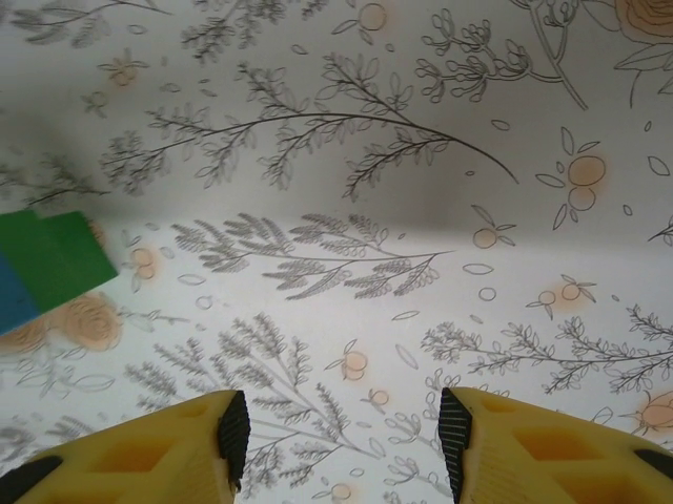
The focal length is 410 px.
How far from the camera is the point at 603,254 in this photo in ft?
0.51

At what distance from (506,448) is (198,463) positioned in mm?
49

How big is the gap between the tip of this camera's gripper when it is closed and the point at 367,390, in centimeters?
8.9

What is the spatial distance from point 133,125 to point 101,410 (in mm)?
134

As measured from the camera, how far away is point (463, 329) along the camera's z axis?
6.58 inches

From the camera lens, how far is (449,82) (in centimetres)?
14.5

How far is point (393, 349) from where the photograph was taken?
0.17m

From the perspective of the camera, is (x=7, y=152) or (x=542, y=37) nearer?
(x=542, y=37)

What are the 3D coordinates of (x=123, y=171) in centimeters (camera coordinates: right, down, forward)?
(-8.7, -3.2, 16.4)

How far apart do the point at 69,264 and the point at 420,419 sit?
0.511 feet

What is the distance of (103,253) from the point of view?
17.4 cm

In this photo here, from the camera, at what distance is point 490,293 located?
16.2 cm

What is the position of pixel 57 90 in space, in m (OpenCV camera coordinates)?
(-0.110, -0.063, 0.159)

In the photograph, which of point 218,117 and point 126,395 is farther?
point 126,395

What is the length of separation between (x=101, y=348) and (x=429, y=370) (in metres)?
0.15

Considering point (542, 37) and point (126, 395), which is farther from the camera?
point (126, 395)

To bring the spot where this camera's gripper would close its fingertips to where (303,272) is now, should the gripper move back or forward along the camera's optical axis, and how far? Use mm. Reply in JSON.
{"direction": "forward", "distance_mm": 74}

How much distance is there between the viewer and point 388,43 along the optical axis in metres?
0.14

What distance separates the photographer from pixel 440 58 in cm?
14.3

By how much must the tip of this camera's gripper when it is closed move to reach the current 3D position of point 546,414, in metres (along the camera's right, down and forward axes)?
(0.037, -0.006, -0.019)

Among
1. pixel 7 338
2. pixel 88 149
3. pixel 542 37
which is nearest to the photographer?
pixel 542 37

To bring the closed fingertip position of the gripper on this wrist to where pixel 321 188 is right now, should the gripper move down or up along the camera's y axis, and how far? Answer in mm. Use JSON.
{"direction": "up", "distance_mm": 60}

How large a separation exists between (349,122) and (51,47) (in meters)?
0.12

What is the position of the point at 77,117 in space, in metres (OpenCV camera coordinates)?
(-0.104, -0.053, 0.160)

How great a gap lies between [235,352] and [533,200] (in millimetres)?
137

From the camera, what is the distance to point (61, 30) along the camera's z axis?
15.3 centimetres

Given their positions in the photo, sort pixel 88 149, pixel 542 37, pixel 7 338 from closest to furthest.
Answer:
pixel 542 37 → pixel 88 149 → pixel 7 338
